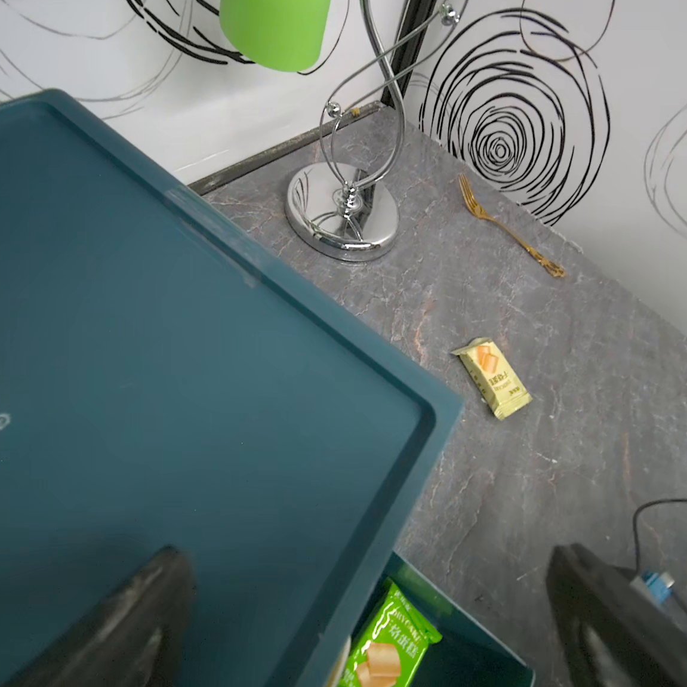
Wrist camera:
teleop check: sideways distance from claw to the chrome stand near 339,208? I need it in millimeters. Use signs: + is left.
36
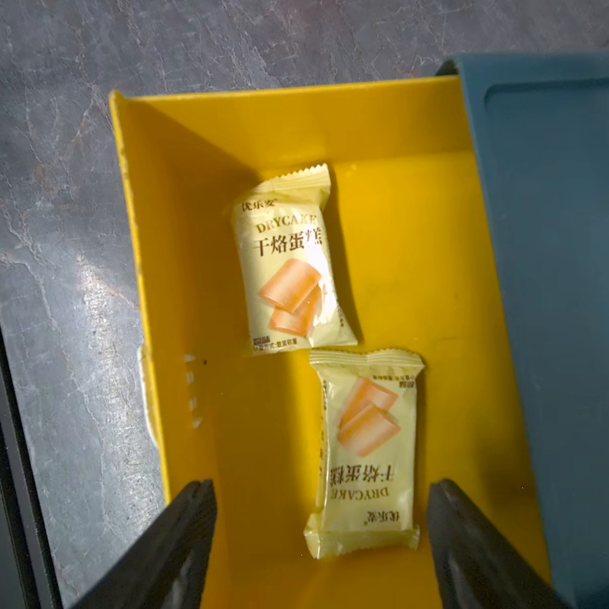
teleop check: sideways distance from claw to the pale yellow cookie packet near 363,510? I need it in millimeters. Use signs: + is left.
-18
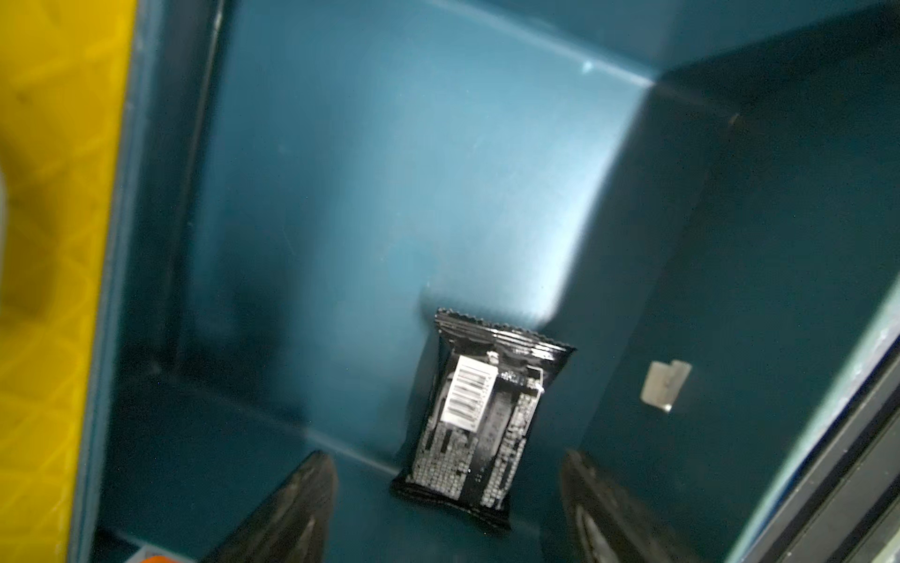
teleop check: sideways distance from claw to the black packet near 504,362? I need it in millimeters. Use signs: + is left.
-23
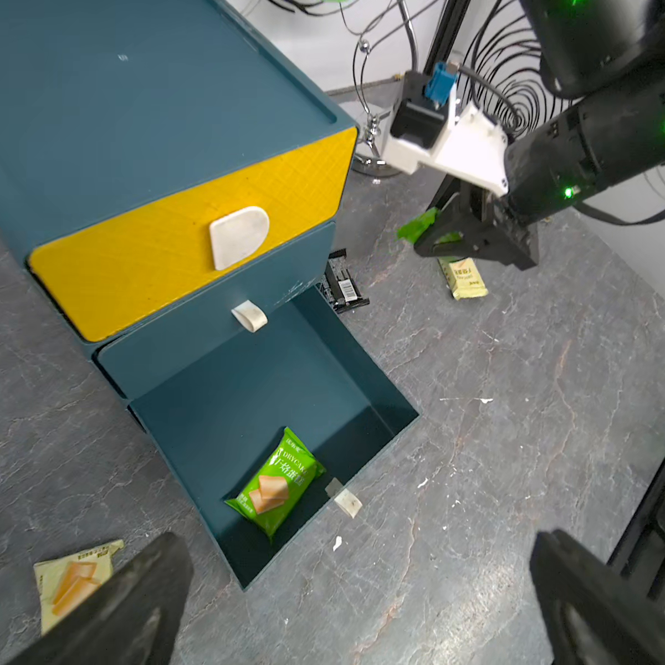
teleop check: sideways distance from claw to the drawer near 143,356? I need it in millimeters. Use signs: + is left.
135
